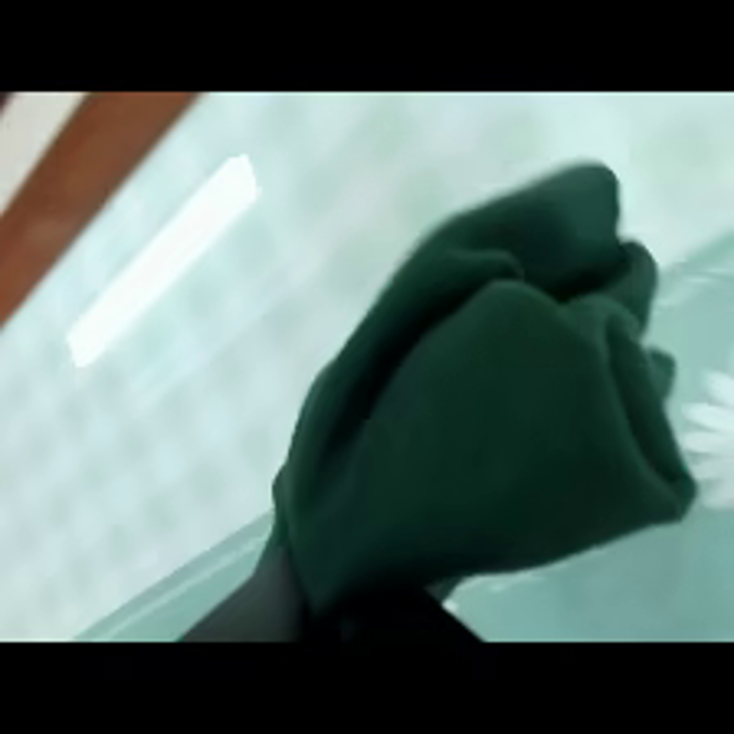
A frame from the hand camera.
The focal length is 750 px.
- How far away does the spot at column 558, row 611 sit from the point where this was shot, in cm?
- 52.9 cm
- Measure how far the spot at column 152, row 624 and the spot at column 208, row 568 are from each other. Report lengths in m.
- 0.110 m
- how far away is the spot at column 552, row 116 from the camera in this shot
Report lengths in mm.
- 516 mm
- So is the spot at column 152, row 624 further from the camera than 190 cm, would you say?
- no
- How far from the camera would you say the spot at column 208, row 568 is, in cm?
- 73.9 cm
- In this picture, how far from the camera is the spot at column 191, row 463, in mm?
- 745 mm
